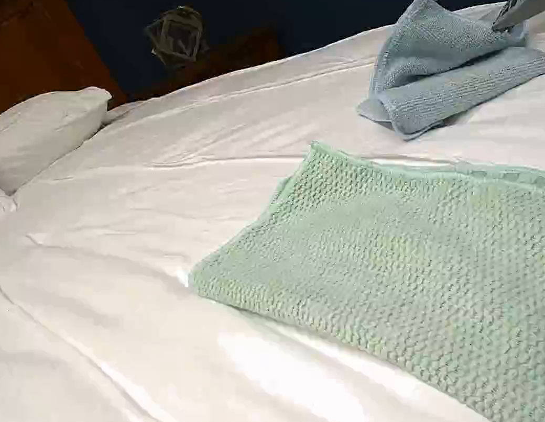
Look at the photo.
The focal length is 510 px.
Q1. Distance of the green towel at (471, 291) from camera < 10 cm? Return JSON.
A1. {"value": false}

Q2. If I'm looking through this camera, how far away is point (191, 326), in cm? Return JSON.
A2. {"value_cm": 30.0}

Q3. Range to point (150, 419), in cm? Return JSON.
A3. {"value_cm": 24.2}

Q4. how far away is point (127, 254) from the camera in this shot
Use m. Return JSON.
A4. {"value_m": 0.450}

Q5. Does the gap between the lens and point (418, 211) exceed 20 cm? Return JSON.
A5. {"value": true}

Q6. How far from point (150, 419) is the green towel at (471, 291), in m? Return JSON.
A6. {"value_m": 0.166}

